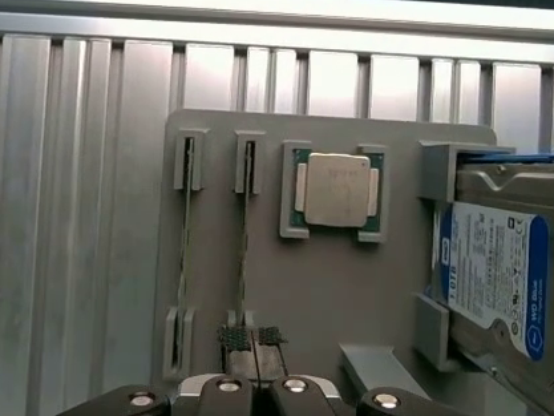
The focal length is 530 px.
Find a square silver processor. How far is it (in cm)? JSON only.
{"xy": [336, 178], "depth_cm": 31.3}
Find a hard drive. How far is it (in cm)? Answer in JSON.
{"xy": [520, 271], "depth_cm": 22.5}
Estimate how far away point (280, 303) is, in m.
0.323
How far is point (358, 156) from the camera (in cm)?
31.9
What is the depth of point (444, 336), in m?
0.286
